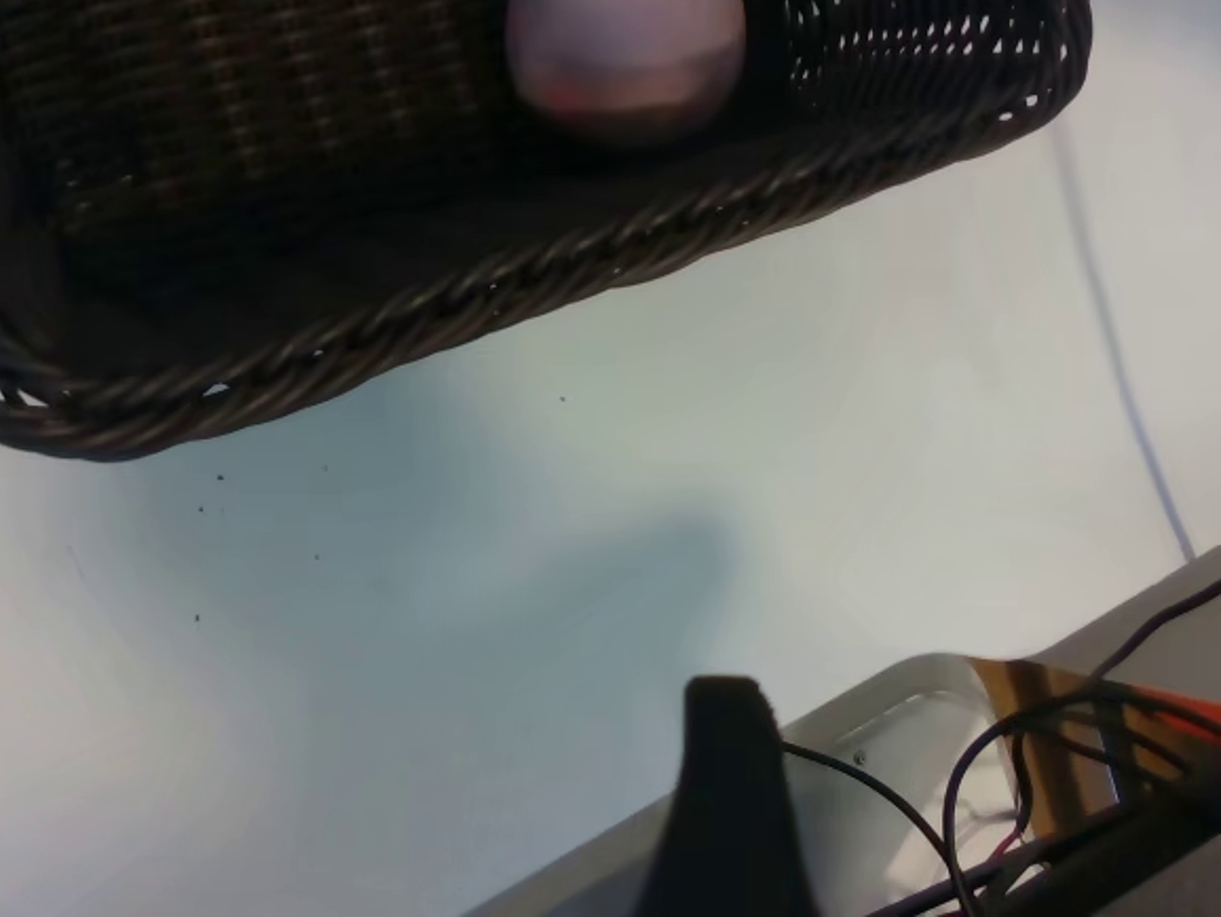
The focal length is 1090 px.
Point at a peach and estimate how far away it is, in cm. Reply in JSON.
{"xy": [626, 22], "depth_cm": 30.1}
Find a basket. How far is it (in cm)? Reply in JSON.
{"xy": [396, 317], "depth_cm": 24.2}
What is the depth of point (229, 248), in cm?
30.1
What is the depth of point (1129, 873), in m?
0.437
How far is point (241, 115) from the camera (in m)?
0.303
